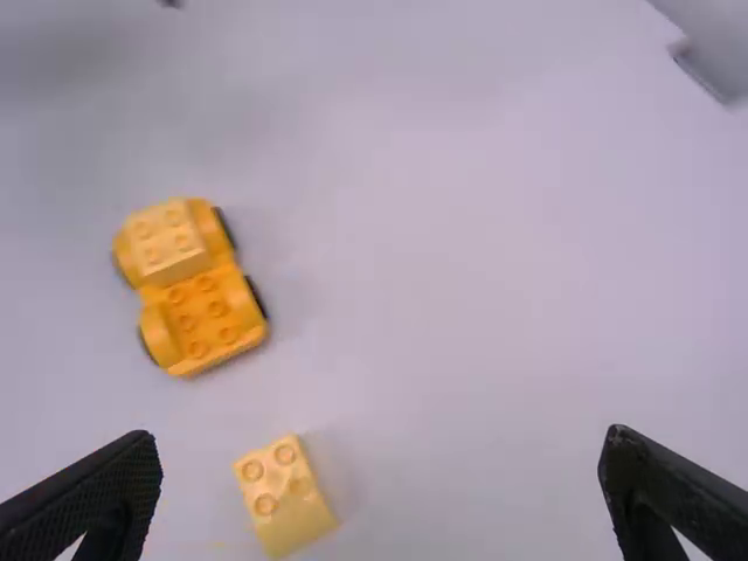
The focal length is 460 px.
Is the paler yellow block at (x=284, y=499) to your left, gripper-wise? -> yes
Vertical offset of the paler yellow block at (x=284, y=499) w.r.t. gripper axis, tool frame. Measure in meters. -> Looks like 0.103 metres down.
What forward distance along the gripper's axis separates the fingertips from the paler yellow block at (x=284, y=499), in meters? -> The paler yellow block at (x=284, y=499) is 0.072 metres ahead.
